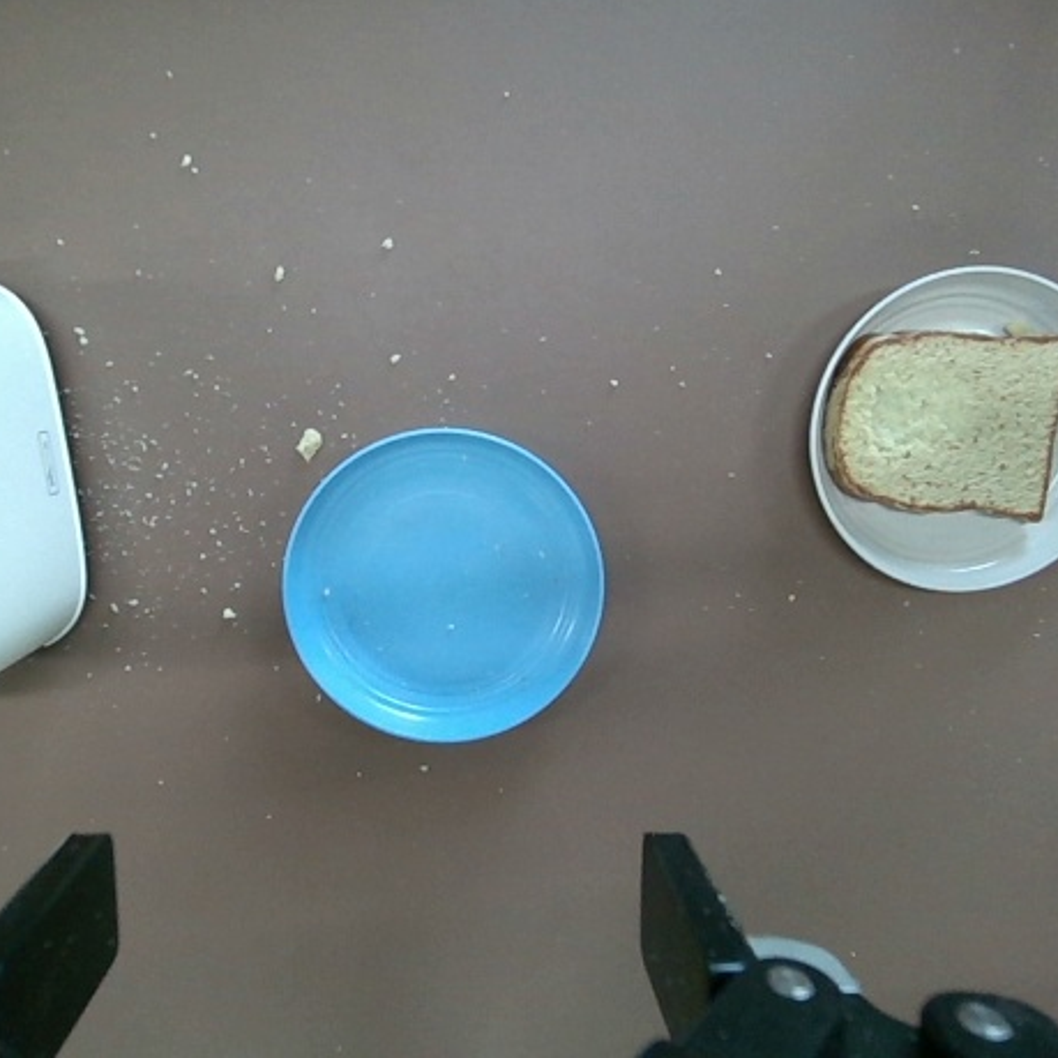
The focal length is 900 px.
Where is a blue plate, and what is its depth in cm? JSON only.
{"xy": [443, 575], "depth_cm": 56.9}
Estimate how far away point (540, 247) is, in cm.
54.8
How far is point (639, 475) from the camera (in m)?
0.57
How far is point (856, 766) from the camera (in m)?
0.59
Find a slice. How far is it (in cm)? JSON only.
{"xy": [941, 418], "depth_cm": 54.2}
